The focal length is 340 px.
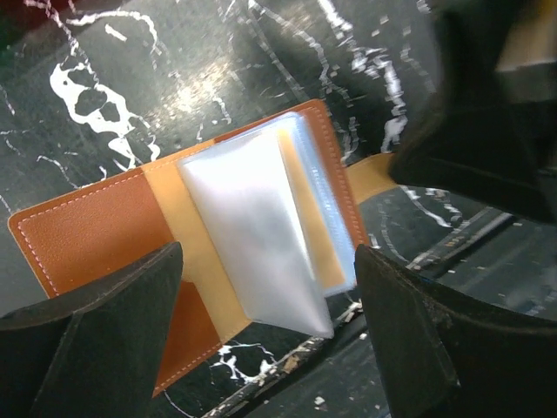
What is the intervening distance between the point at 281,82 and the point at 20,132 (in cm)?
13.4

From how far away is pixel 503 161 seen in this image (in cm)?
12.0

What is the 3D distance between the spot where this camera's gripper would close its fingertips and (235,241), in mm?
31

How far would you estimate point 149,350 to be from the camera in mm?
110

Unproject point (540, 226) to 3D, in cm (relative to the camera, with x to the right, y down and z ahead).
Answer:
(18.1, 1.0, 22.6)

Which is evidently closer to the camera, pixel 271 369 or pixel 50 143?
pixel 50 143

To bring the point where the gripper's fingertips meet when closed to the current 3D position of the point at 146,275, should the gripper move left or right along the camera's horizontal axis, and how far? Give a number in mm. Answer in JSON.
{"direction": "left", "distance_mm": 37}

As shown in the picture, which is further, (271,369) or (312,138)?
(271,369)

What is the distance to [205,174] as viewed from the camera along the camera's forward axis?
0.17 meters

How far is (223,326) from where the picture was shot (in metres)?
0.19

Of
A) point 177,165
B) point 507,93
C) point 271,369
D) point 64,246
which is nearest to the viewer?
point 507,93

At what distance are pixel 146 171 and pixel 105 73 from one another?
5.4 centimetres

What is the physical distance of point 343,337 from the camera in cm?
22.2

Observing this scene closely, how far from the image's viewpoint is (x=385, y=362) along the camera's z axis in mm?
111

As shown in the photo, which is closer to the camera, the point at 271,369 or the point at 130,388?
the point at 130,388

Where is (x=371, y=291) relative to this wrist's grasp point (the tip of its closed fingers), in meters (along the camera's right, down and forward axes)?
(0.039, 0.011, -0.023)

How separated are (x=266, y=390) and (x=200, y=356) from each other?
6.3 centimetres

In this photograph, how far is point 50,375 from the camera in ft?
0.20

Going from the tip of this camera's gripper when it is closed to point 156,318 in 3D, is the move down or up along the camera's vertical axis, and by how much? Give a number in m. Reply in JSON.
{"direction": "down", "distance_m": 0.018}

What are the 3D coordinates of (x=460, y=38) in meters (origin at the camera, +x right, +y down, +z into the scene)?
(0.043, -0.040, 0.077)

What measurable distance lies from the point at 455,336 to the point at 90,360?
7.8 cm

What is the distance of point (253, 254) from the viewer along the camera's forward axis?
173 millimetres

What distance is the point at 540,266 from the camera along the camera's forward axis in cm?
23.1

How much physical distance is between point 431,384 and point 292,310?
9.2cm

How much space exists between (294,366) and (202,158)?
145 millimetres

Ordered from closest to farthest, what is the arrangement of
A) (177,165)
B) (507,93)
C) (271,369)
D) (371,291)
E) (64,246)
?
(507,93), (371,291), (64,246), (177,165), (271,369)

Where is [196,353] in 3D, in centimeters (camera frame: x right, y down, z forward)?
(-4.1, 7.6, 18.2)
